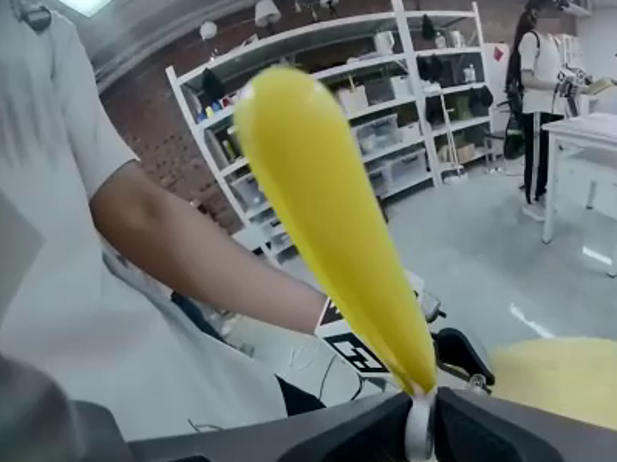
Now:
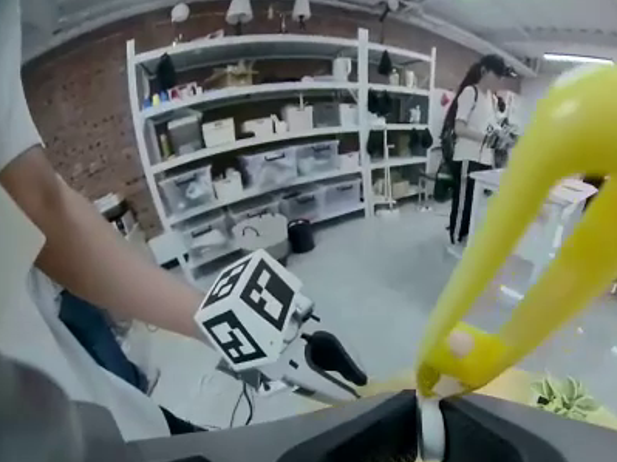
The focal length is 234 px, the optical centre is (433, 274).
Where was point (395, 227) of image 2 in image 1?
[465, 193]
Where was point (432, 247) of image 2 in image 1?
[507, 210]
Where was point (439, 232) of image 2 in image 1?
[513, 193]
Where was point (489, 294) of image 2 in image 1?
[574, 258]
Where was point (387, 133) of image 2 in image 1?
[444, 98]
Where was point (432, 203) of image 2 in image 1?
[502, 163]
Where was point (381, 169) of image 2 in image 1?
[443, 135]
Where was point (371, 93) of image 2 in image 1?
[420, 60]
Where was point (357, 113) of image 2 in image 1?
[410, 83]
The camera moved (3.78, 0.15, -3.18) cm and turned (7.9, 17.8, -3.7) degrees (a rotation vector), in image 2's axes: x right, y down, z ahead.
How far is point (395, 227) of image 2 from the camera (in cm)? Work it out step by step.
Match in image 1: (465, 193)
Lens distortion: small
Without the rotation = (465, 193) rotated by (-7.9, -17.8, 3.7) degrees = (396, 228)
Disparity in x = 396 − 395 = 1 px, too small to triangulate
Depth by eye ≈ 246.7 cm
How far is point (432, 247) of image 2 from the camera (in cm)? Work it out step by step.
Match in image 1: (507, 210)
Lens distortion: small
Without the rotation = (507, 210) rotated by (-7.9, -17.8, 3.7) degrees = (434, 248)
Disparity in x = 434 − 432 = 2 px, too small to triangulate
Depth by eye ≈ 215.8 cm
